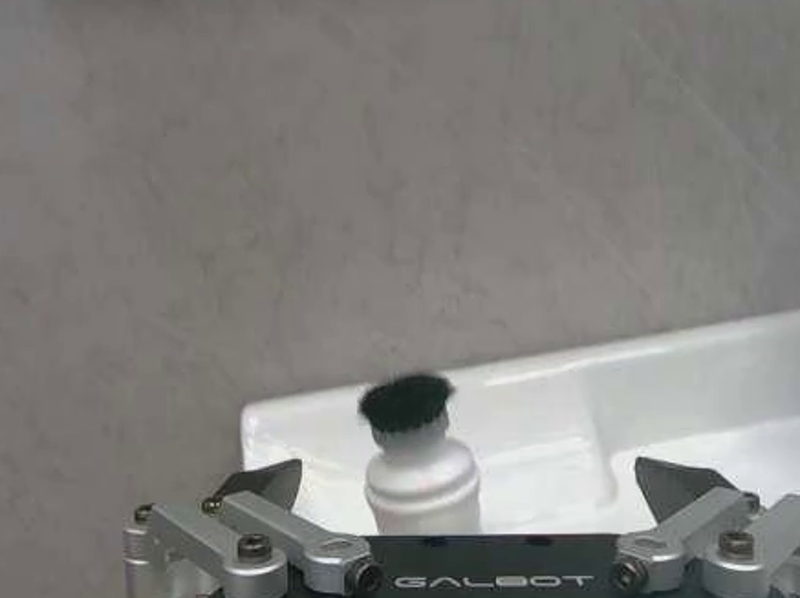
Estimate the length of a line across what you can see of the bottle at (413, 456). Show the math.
True size: about 3.4 cm
Endpoints: (372, 459), (470, 452)
Size in pixels = sqrt((470 - 372)^2 + (459 - 452)^2) = 98 px
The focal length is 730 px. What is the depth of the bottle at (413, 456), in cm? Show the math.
Depth = focal length * true size / size in pixels = 730 * 3.4 / 98 = 25.3 cm
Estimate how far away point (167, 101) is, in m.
0.402
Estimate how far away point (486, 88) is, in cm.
42.5
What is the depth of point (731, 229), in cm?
47.7
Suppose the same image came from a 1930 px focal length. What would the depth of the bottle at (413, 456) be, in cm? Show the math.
Depth = focal length * true size / size in pixels = 1930 * 3.4 / 98 = 67.0 cm
